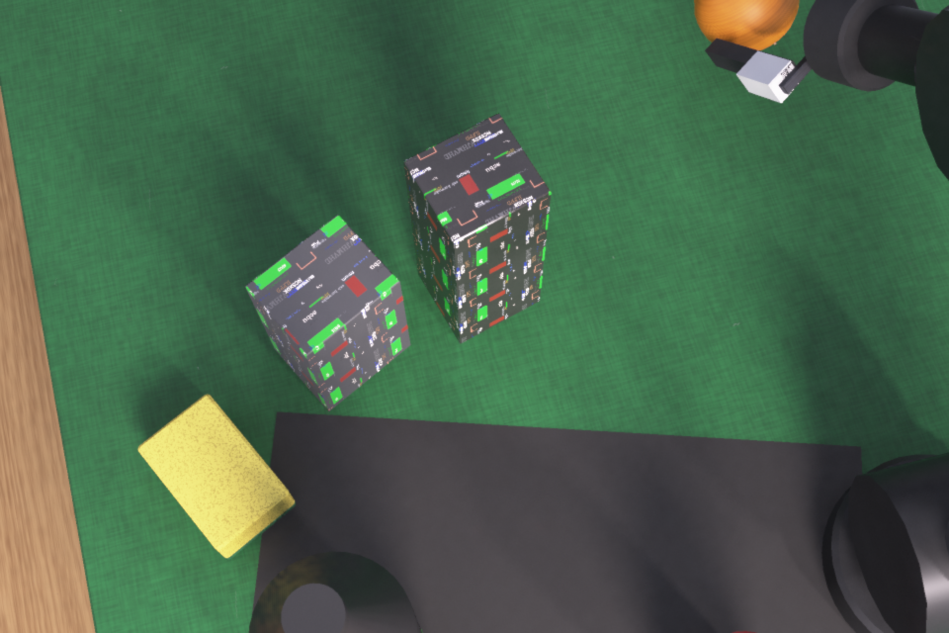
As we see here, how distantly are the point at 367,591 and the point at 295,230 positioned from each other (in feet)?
1.391

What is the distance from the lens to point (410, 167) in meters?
0.813

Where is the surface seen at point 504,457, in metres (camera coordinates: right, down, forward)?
(0.022, 0.103, 0.941)

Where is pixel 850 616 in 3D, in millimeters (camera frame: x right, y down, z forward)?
(258, 206, 879)

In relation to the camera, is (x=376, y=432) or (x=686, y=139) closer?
(x=376, y=432)

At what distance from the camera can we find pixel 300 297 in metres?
0.848

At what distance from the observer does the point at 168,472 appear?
0.898 meters

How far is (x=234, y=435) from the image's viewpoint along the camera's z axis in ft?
2.976

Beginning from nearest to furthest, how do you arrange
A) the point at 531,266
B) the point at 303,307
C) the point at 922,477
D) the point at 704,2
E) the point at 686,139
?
the point at 922,477 → the point at 303,307 → the point at 531,266 → the point at 704,2 → the point at 686,139

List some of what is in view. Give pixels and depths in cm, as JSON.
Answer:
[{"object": "sponge", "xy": [216, 477], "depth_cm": 89.7}]

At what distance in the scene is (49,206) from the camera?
1016 mm

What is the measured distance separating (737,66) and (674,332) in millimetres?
203

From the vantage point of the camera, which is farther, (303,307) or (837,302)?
(837,302)

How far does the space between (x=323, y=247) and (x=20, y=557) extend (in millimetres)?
980

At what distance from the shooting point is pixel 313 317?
2.766 ft

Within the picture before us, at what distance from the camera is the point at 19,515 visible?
1.658m

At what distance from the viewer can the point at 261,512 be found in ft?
2.913

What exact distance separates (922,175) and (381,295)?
0.462 metres
